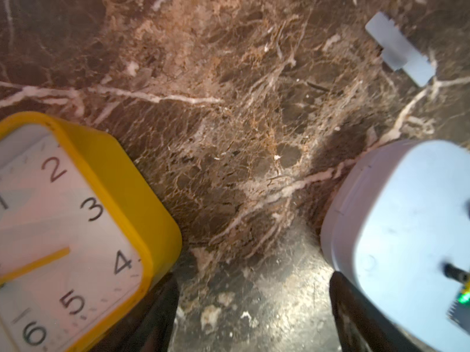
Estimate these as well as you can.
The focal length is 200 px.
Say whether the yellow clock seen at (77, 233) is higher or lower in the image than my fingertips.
The yellow clock seen at (77, 233) is higher in the image.
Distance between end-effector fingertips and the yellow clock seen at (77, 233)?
Close to 0.088 metres.
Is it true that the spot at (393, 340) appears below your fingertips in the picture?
Yes.
